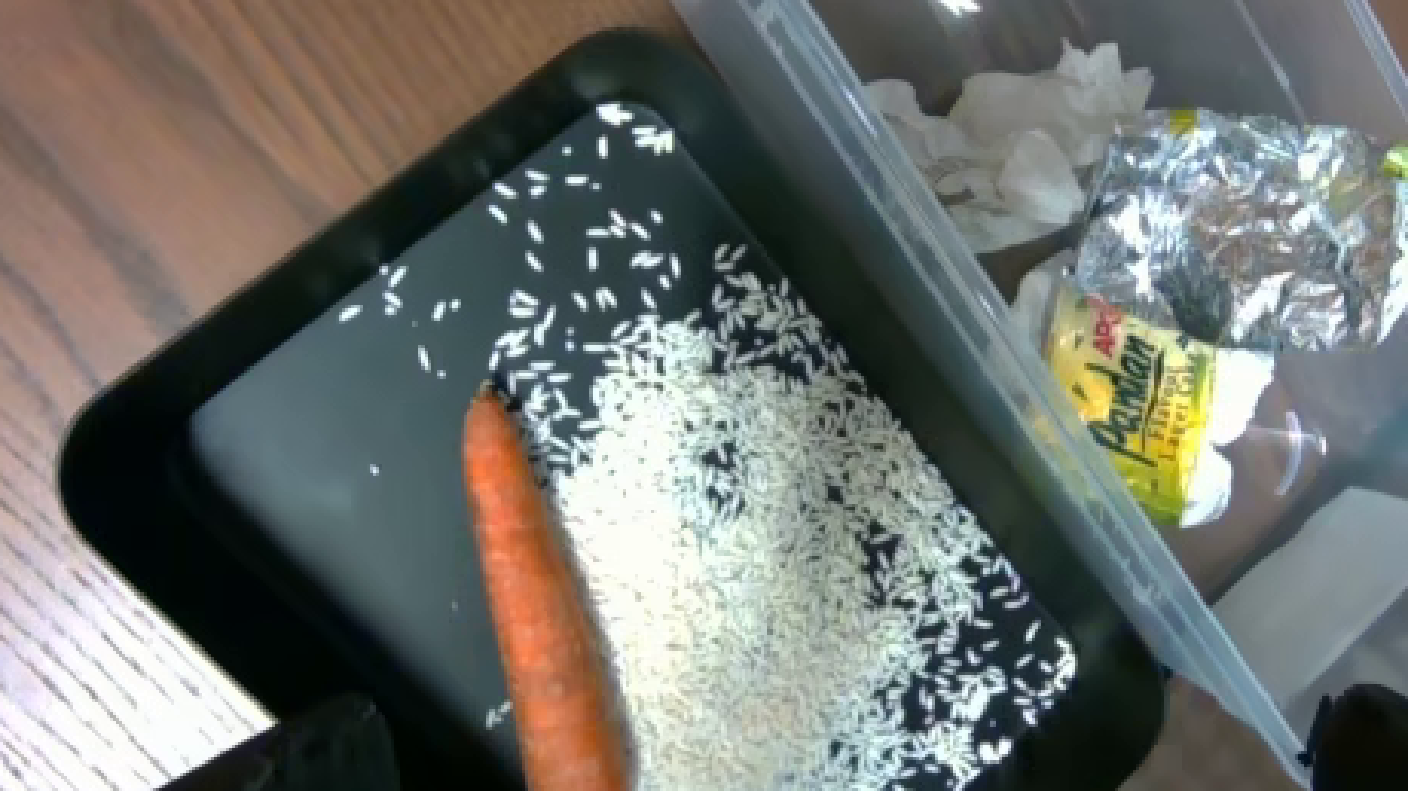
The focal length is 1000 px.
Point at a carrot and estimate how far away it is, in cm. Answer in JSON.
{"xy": [551, 661], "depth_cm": 27.2}
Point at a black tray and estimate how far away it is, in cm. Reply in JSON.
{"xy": [313, 639], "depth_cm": 27.5}
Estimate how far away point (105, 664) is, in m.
0.264
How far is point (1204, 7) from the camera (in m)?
0.289
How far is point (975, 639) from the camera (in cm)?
33.6
